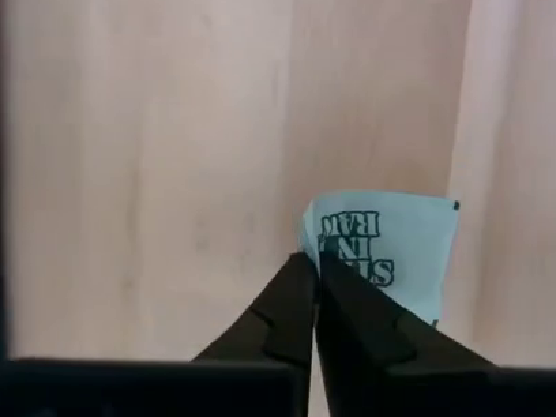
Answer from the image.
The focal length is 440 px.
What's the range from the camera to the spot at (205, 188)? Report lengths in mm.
137 millimeters

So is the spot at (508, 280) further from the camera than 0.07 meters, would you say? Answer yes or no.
yes

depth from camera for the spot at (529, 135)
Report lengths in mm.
119 millimeters

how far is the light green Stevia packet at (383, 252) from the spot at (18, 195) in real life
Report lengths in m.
0.124 meters

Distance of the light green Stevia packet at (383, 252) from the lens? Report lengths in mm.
111 millimeters

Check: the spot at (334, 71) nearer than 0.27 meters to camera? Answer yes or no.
yes

